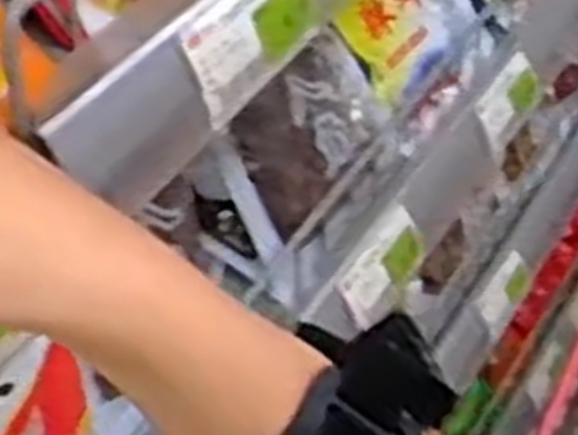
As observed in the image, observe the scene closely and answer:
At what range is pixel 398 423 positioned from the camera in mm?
350

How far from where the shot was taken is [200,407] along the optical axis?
1.108 feet

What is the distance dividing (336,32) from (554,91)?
1.571 feet

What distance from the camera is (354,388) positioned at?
1.138ft

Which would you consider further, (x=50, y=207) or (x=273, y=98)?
(x=273, y=98)

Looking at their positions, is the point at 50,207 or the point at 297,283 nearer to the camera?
the point at 50,207

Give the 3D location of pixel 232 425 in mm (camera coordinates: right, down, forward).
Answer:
(-14, 53, 339)

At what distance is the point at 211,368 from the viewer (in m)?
0.333

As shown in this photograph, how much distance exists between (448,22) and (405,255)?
0.519 feet

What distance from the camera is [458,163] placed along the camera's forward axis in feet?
3.215

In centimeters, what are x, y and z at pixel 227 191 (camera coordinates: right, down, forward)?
(-3.1, -1.3, 68.4)

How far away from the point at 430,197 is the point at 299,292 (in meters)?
0.298

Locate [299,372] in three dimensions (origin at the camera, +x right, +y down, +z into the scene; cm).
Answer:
(0.3, 4.0, 34.4)

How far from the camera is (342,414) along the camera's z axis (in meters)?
0.342

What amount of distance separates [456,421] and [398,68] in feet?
1.707

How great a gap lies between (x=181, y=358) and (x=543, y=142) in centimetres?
81.7

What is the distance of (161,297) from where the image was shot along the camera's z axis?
331mm

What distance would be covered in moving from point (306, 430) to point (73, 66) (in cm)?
17.5

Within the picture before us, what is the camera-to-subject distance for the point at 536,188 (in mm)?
1102

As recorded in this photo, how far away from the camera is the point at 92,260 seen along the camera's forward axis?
328 mm

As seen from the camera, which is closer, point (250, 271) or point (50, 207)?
point (50, 207)
